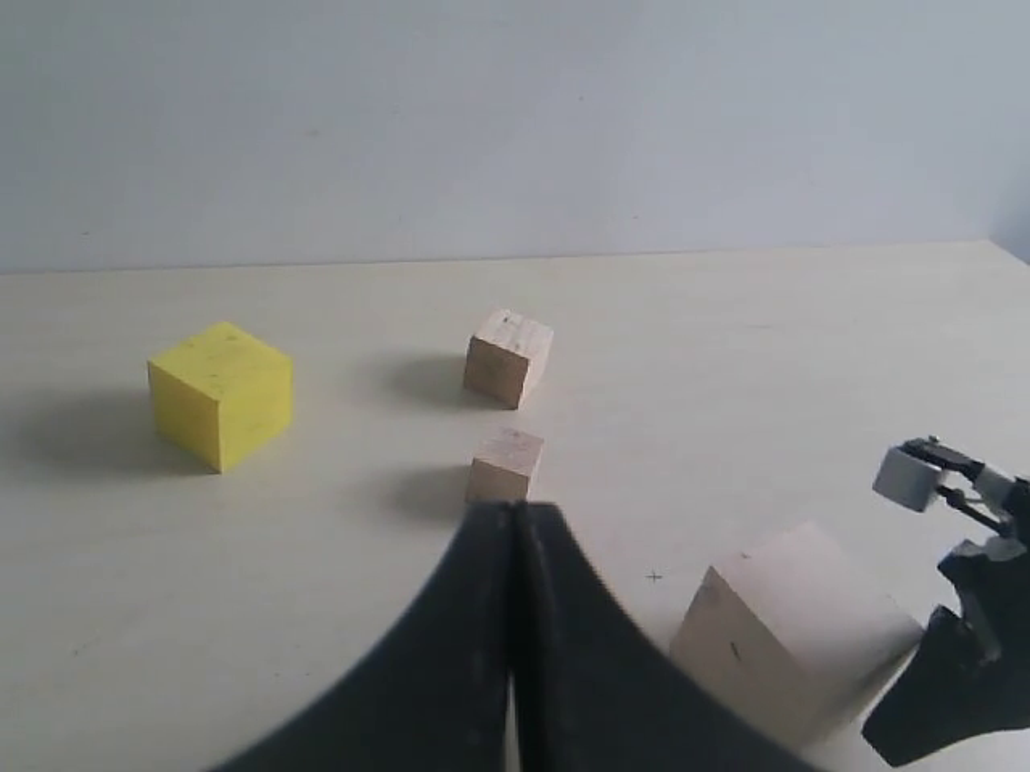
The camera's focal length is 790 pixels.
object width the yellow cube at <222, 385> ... 95 millimeters
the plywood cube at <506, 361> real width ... 61 millimeters
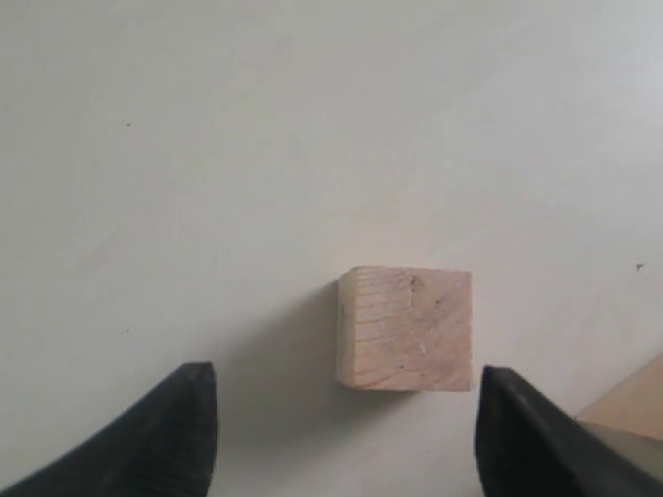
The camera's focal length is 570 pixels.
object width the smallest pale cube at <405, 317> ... 45 millimeters
